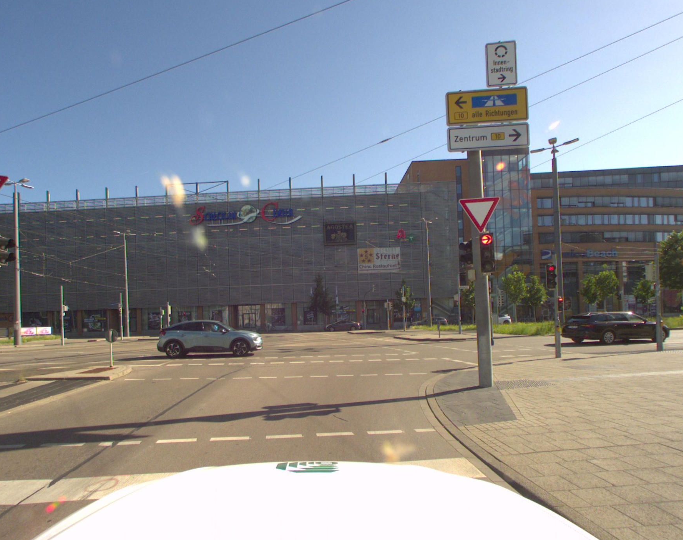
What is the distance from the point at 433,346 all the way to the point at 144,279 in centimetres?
5753

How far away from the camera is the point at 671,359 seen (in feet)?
37.6

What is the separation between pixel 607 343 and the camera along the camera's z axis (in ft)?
59.3

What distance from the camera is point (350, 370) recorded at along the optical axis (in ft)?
35.3

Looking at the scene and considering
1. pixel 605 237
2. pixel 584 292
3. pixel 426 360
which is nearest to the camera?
pixel 426 360

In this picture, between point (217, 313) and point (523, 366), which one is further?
point (217, 313)

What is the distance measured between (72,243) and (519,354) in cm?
7170

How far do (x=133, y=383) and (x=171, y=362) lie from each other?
4.71 metres

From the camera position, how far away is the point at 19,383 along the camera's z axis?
8.26 meters

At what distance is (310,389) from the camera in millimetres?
7962

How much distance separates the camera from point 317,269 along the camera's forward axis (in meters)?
63.1

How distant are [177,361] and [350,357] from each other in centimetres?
638

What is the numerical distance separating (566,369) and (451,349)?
725cm

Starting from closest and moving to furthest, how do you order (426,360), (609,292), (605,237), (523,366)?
(523,366) < (426,360) < (609,292) < (605,237)

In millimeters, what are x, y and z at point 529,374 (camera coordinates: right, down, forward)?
(4475, 2528, 9458)

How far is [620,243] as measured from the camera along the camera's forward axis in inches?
2911

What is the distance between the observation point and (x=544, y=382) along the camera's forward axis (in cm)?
833

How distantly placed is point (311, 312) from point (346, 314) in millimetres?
5974

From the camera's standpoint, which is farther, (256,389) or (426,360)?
(426,360)

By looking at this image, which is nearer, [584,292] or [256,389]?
[256,389]

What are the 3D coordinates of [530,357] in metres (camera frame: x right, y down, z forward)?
(6.45, 3.04, 13.60)

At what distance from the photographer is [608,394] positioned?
680 cm

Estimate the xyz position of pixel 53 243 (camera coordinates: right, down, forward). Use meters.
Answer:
(-49.92, -4.72, 61.31)
